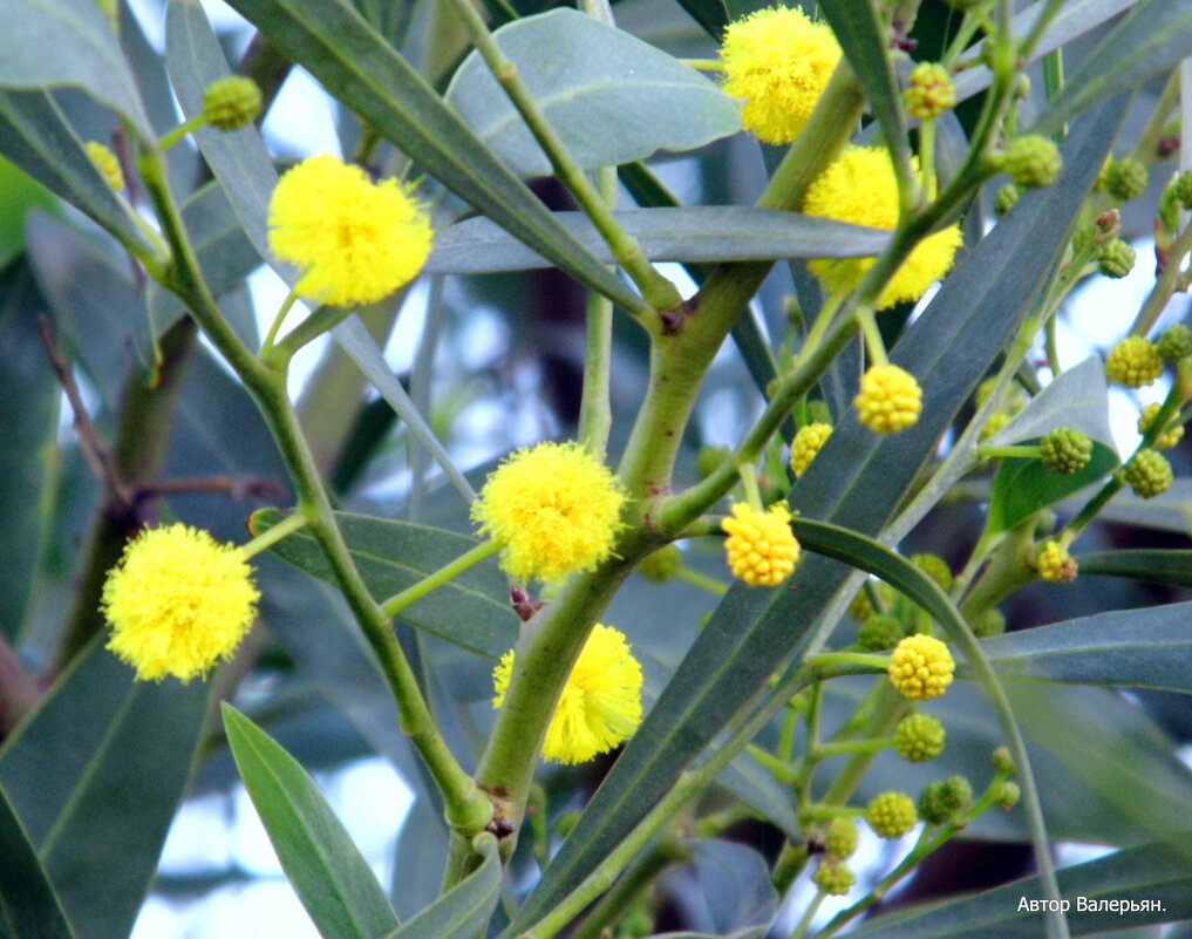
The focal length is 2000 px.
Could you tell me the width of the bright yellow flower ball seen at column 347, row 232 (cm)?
The bright yellow flower ball seen at column 347, row 232: about 1.2cm.
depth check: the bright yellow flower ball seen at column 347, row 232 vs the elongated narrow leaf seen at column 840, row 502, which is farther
The elongated narrow leaf is the farther one.
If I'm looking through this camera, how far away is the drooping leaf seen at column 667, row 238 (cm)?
Estimated at 16.0cm.
